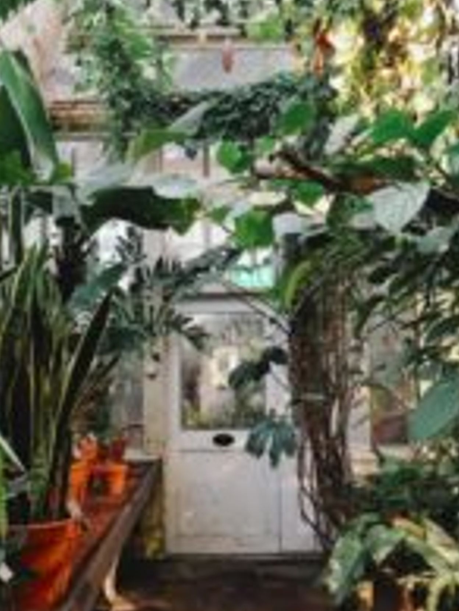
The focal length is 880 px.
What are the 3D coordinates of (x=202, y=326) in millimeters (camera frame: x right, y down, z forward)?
(-207, 165, 6792)

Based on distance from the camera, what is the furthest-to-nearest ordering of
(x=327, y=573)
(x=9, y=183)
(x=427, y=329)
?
(x=327, y=573) > (x=9, y=183) > (x=427, y=329)

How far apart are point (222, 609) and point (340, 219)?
4710 mm

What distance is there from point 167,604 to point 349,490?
4.39ft

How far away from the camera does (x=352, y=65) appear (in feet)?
10.6

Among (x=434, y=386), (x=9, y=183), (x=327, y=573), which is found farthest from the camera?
(x=327, y=573)

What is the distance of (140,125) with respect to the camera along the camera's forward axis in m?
5.64

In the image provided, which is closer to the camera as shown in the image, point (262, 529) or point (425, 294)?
point (425, 294)

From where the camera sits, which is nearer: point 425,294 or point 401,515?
point 425,294

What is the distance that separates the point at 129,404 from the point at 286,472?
1329mm

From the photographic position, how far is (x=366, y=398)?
6.15m

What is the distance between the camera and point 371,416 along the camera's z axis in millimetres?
6652

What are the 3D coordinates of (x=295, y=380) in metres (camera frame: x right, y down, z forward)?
(0.39, 0.44, 5.18)

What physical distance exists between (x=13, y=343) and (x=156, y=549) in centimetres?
456

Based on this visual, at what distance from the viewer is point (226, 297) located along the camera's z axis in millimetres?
6863

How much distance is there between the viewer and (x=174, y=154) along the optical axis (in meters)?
7.07

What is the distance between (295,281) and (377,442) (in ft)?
18.9

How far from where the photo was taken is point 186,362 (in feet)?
22.6

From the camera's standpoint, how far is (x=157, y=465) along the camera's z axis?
6.26 meters

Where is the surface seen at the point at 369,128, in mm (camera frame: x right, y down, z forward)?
(158, -200, 994)

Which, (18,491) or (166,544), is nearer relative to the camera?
(18,491)

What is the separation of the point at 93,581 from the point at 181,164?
4641mm

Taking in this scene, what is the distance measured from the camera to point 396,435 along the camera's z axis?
22.3 feet
